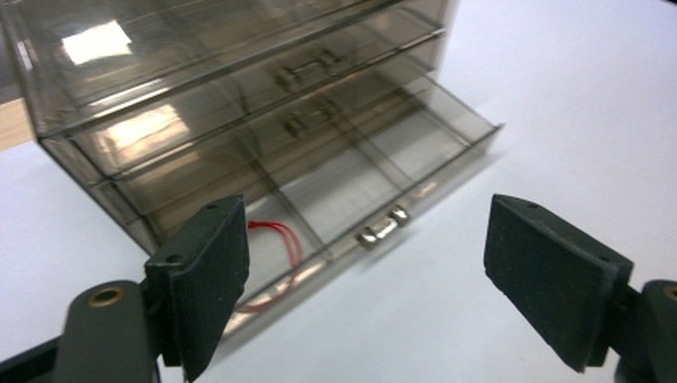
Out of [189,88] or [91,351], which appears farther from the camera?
[189,88]

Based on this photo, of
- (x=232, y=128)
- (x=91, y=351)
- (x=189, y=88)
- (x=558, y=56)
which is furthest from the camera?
(x=558, y=56)

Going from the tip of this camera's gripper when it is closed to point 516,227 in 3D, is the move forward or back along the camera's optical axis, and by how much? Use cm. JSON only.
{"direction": "back", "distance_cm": 2.9}

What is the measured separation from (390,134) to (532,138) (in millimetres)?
119

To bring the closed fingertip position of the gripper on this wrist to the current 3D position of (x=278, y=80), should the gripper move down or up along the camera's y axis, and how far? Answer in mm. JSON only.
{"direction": "up", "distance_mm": 65}

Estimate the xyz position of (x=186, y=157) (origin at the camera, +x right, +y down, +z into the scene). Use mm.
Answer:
(-77, -18, 175)

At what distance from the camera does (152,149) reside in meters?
0.160

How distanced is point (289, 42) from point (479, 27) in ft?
0.982

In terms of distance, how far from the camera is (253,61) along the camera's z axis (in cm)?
16.3

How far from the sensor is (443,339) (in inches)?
7.45

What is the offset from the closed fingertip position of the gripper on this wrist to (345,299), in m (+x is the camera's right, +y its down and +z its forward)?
(-0.005, 0.055, 0.087)

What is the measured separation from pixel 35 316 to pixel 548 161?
352 mm

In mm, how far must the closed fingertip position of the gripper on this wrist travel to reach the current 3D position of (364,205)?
125

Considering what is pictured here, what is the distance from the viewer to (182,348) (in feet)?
0.222

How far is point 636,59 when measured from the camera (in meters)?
0.359

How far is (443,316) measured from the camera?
0.196 meters

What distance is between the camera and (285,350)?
18.4 cm

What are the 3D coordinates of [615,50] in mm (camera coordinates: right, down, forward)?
(296, -152, 368)

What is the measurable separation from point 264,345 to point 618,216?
0.253 m

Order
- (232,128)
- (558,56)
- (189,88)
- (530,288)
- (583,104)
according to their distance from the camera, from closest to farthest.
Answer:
(530,288) → (189,88) → (232,128) → (583,104) → (558,56)

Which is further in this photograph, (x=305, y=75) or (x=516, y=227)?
(x=305, y=75)

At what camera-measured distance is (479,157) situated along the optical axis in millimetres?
268

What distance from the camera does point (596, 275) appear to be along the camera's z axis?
0.064m

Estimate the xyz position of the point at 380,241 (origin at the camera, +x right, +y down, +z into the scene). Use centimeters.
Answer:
(2.7, 3.2, 22.3)

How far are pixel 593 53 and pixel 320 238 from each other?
0.361 meters

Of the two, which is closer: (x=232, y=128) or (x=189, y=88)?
(x=189, y=88)

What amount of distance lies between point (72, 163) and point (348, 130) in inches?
6.40
